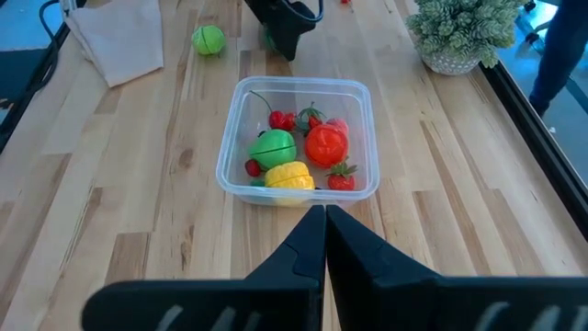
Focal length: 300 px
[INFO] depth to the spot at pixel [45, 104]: 0.450 m
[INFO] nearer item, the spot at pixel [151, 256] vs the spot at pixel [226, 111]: the spot at pixel [151, 256]
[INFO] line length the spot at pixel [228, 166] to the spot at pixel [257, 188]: 0.044 m
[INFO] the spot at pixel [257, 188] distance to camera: 0.308 m
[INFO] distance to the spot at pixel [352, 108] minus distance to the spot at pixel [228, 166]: 0.076 m
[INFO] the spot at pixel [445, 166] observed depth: 0.392 m
